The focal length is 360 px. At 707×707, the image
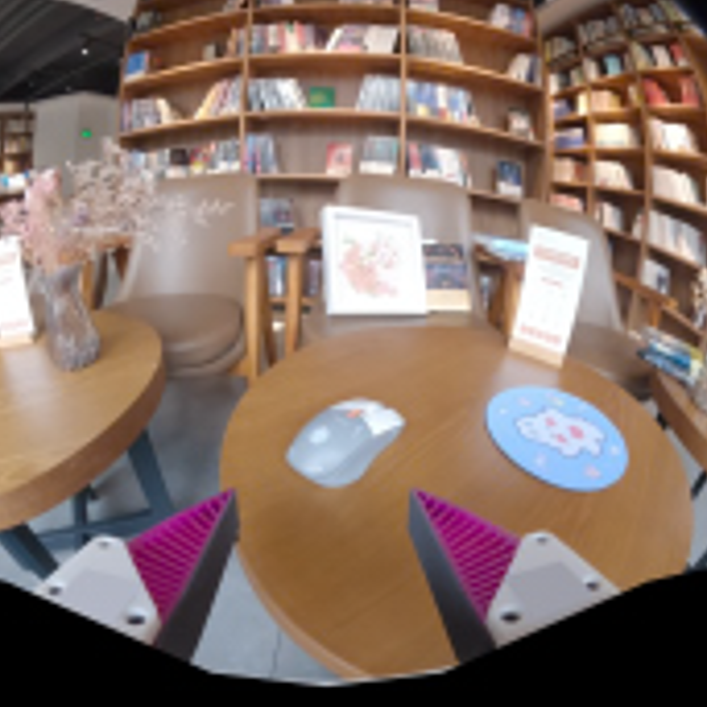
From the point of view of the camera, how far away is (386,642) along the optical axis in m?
0.171

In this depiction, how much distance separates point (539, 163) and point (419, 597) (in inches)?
90.77

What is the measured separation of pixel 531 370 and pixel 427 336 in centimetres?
18.6

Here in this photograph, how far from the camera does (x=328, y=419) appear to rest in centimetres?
32.6

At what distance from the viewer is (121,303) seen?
3.150 feet

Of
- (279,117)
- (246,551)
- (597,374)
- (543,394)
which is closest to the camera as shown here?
(246,551)

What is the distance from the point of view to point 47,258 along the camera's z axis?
1.069ft

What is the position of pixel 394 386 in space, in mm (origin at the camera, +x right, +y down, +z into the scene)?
(53, 42, 458)

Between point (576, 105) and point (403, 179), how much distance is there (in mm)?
2990

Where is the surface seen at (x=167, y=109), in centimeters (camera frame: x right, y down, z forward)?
(-106.0, -145.4, 154.7)

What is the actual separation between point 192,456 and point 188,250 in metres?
0.672

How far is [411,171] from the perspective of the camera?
175.6 cm

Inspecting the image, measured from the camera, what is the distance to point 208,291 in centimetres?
108.2

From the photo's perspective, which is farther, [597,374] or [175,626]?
[597,374]

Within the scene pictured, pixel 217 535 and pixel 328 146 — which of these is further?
pixel 328 146

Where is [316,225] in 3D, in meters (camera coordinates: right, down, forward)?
(-0.219, -0.787, 2.119)

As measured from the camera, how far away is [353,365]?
0.497 metres

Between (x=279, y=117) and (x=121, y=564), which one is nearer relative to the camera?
(x=121, y=564)

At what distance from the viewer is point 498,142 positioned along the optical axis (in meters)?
1.860

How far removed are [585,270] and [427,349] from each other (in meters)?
0.978

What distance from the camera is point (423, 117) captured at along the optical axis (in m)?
1.604

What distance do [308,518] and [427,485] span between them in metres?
0.111

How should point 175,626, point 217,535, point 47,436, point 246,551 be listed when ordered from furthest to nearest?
point 47,436, point 246,551, point 217,535, point 175,626
